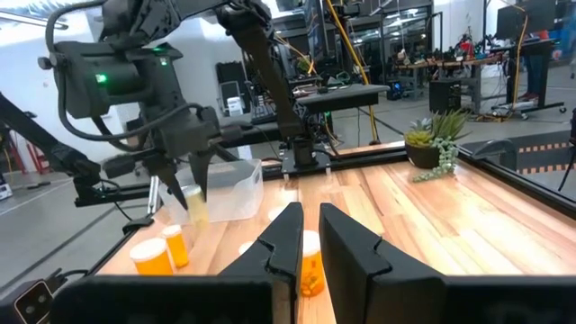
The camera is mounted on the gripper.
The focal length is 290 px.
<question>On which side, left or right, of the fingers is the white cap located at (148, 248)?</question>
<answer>Left, judging by the image.</answer>
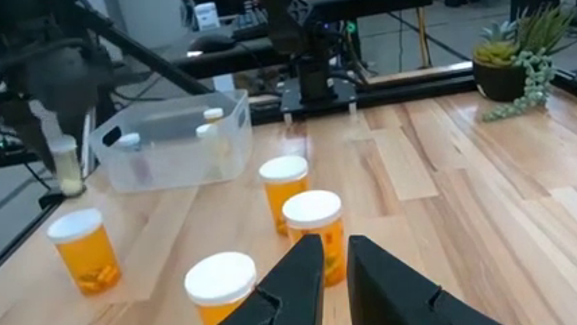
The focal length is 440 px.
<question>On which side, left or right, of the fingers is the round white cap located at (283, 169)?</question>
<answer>Left, judging by the image.</answer>
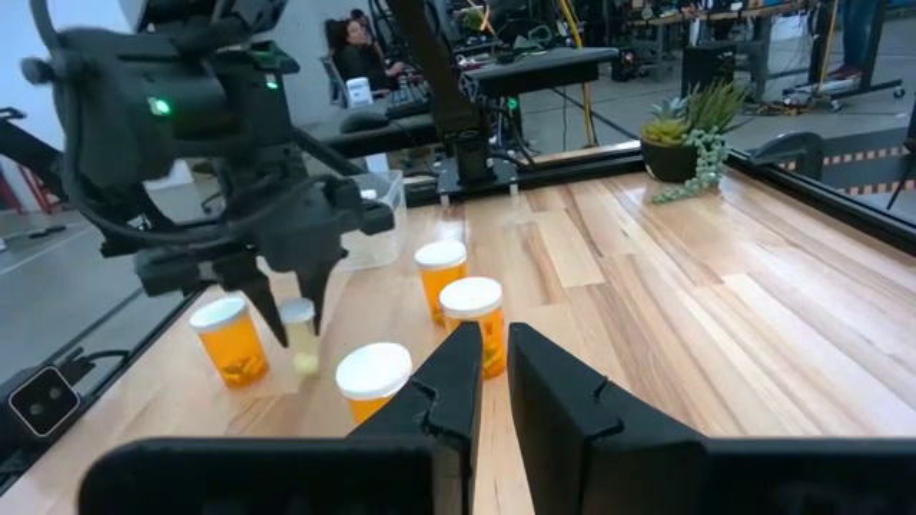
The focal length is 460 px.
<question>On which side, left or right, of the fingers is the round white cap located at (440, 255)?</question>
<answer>Left, judging by the image.</answer>
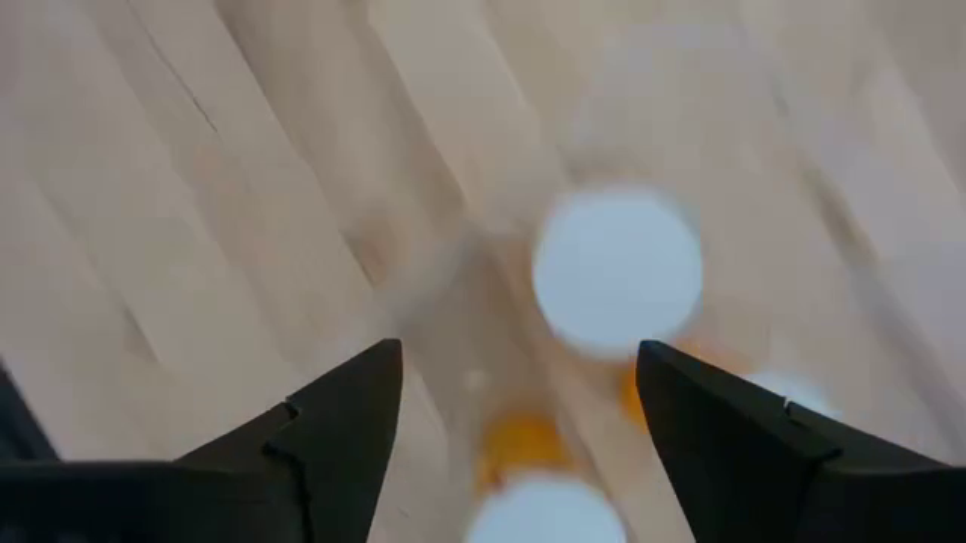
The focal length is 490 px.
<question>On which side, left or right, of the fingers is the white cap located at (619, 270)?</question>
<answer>Right, judging by the image.</answer>
